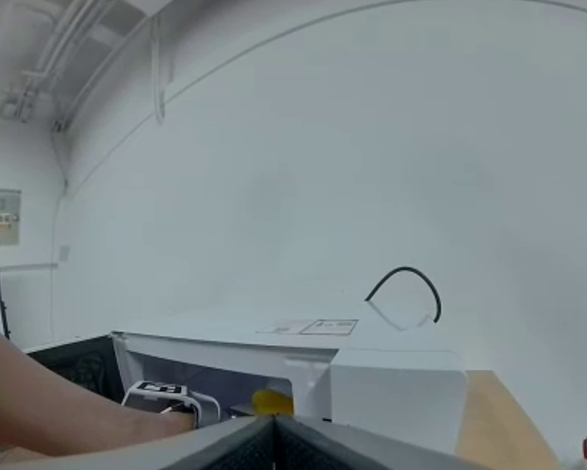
Please tell me the depth of pixel (432, 218) as seen from the camera. Answer in cm.

59.8

Please tell me the depth of pixel (65, 284) as seen from the camera. Answer in cm.

158.6

Please tell me the depth of pixel (346, 374) as seen from the camera. Answer in cm.

11.7

Please tell me the depth of pixel (470, 197) as seen from the camera. Answer in cm.

56.4

Please tell me the depth of pixel (289, 260) as seen from the camera. Answer in cm.

74.1

Please tell me the depth of pixel (137, 374) as seen from the camera. Answer in cm.

25.1

